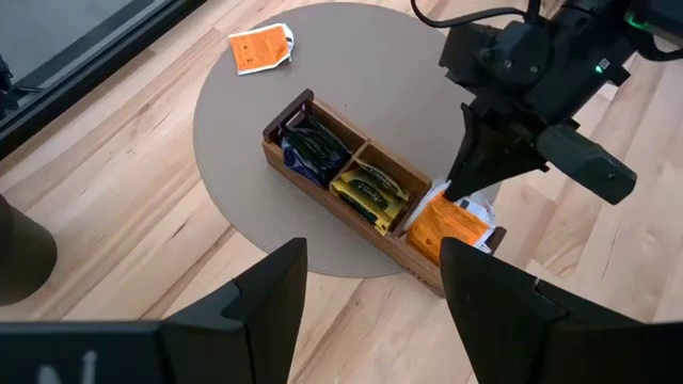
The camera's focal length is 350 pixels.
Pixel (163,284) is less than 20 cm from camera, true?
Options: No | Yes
No
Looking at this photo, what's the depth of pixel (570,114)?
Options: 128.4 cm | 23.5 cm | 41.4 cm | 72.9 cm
23.5 cm
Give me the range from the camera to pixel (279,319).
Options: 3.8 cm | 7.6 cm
7.6 cm
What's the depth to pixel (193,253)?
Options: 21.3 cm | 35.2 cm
35.2 cm
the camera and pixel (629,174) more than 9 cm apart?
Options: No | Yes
Yes
